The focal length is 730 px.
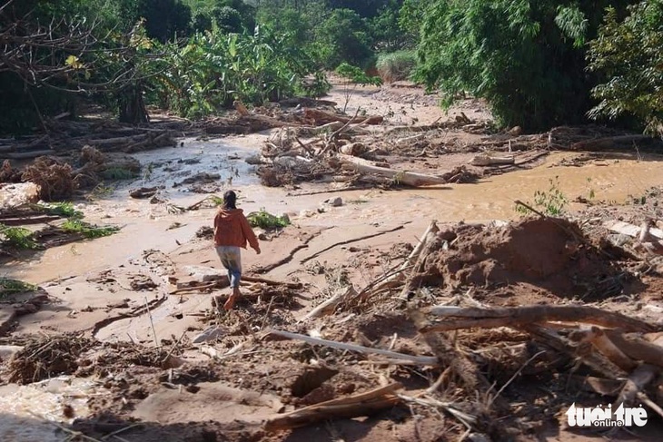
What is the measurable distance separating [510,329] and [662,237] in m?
3.48

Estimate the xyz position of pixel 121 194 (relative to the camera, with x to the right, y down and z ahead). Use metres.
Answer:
(-4.35, -0.55, 15.14)

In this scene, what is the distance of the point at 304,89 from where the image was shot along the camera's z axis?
31.5 metres

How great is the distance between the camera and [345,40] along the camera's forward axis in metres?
40.9

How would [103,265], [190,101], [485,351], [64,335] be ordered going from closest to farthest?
[485,351], [64,335], [103,265], [190,101]

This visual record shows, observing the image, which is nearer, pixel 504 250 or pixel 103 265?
pixel 504 250

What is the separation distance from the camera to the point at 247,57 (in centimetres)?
2759

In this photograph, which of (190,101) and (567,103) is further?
(190,101)

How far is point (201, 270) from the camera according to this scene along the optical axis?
28.9 ft

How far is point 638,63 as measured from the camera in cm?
1105

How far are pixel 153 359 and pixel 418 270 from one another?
7.50 feet

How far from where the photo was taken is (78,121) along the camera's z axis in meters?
23.4

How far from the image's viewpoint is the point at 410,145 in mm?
18359

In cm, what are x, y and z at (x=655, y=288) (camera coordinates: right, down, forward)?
(249, 52, 564)

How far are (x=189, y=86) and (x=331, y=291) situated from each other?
67.0ft

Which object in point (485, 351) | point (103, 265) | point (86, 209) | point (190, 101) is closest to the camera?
point (485, 351)

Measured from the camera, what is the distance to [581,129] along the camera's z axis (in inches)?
710

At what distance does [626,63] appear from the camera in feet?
36.5

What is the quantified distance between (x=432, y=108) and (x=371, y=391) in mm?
25332

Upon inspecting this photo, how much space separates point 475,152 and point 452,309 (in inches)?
548

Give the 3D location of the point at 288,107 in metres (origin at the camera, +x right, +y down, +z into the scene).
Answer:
(-1.67, -4.41, 28.41)

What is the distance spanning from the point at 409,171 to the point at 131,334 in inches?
366

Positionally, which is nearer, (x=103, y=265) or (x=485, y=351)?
(x=485, y=351)
